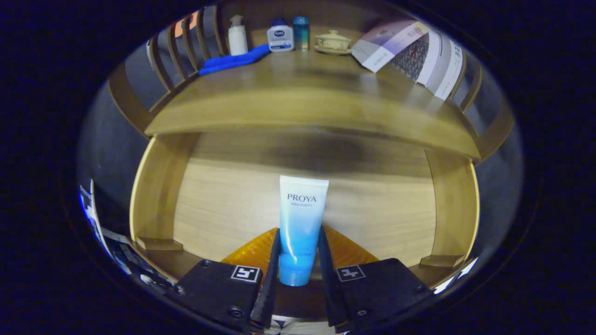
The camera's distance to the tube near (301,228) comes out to 12.0 cm.
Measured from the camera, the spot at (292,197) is 11.9 cm away.
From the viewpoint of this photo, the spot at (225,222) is 19.4 cm away.
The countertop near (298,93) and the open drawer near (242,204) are 19.1 cm apart.
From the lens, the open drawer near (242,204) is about 21.0 cm away.
